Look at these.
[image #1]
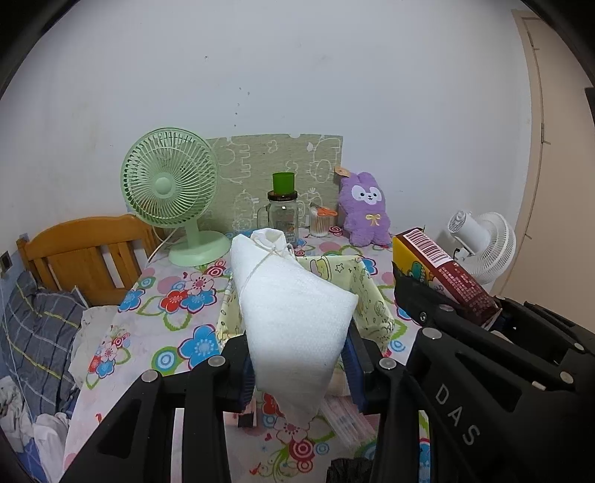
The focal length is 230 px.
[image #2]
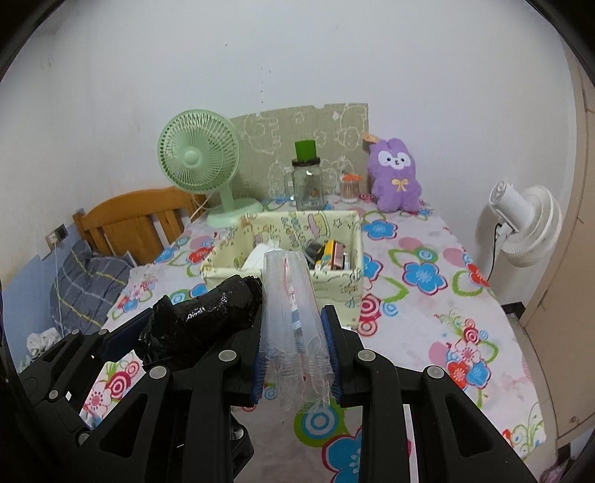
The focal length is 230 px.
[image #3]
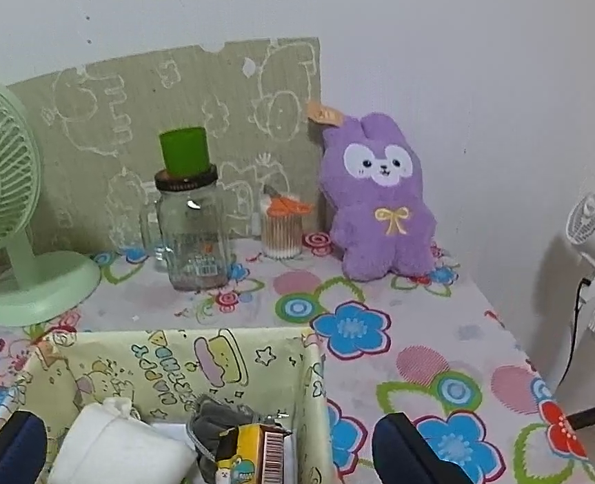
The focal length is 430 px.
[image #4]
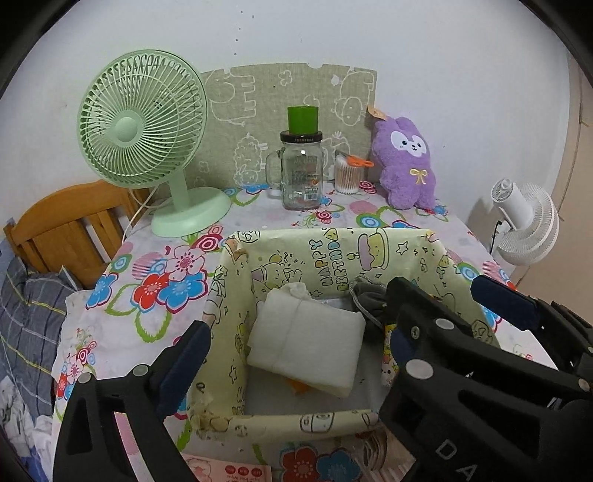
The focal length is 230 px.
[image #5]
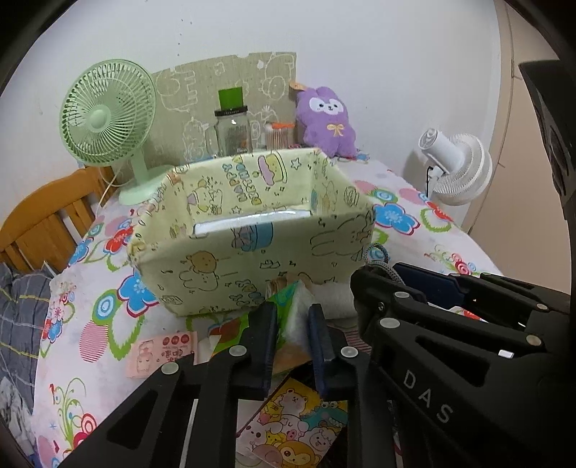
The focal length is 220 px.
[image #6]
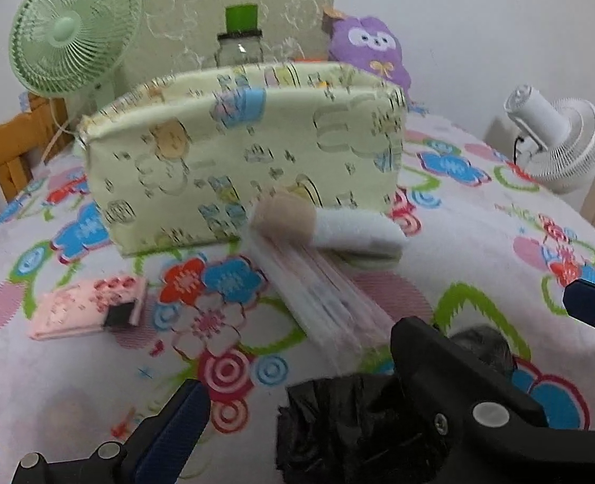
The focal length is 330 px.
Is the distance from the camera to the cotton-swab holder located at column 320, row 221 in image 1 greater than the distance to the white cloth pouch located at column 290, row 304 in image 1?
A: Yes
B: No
A
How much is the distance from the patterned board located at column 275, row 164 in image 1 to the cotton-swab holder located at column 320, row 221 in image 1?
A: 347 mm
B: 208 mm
B
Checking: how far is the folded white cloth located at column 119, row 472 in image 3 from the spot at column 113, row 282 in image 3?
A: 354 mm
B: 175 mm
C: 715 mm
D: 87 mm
A
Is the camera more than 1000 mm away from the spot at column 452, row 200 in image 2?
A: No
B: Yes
A
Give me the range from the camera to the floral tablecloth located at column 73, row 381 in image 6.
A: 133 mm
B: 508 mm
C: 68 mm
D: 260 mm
A
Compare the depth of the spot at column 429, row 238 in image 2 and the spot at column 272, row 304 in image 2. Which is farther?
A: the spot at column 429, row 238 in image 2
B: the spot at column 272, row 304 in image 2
A
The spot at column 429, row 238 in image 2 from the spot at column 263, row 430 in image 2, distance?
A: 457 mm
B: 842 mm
A
